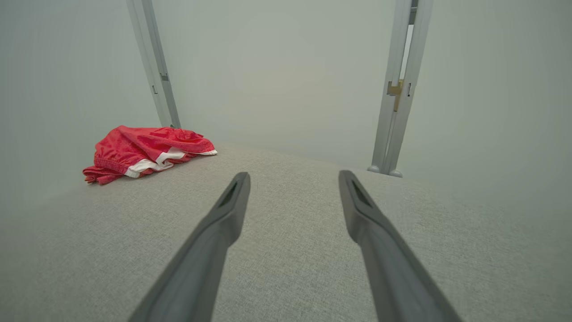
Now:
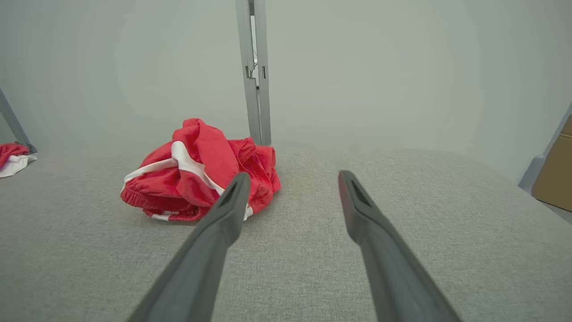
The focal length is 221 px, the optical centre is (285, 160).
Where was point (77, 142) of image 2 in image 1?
[213, 133]
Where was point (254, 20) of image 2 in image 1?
[412, 30]
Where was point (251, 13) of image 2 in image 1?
[410, 22]
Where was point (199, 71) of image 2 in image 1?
[334, 83]
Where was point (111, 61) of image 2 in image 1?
[255, 67]
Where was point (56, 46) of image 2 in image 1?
[214, 51]
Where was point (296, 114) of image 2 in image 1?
[438, 142]
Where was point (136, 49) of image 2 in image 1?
[279, 58]
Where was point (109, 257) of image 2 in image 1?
[265, 291]
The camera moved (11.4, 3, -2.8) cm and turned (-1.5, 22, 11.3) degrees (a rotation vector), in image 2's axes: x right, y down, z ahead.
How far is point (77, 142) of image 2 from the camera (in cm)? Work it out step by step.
Same point in image 1: (213, 133)
Lens distortion: too large to triangulate
Estimated depth ≈ 86.3 cm
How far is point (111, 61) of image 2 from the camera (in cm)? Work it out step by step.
Same point in image 1: (255, 67)
Lens distortion: too large to triangulate
Estimated depth ≈ 70.1 cm
